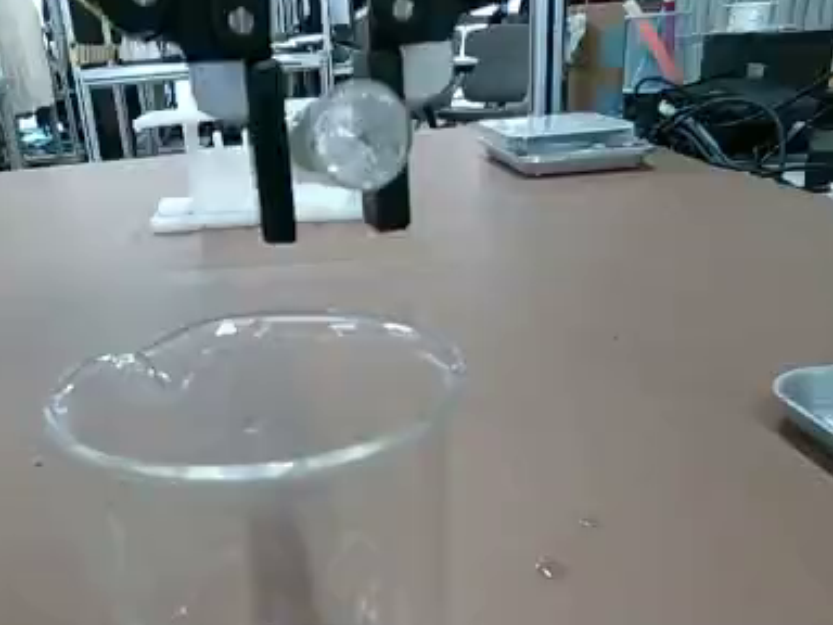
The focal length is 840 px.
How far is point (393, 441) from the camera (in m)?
0.163
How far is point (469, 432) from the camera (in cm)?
35.1
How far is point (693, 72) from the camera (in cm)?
116.0
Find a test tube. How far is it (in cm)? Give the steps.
Pixel: (352, 133)
Edges: (298, 115), (408, 149)
Apparent size = sqrt((408 - 298)^2 + (149 - 115)^2) = 115 px
Real size: about 3.4 cm
Depth = focal length * real size / apparent size = 840 * 3.4 / 115 = 24.8 cm
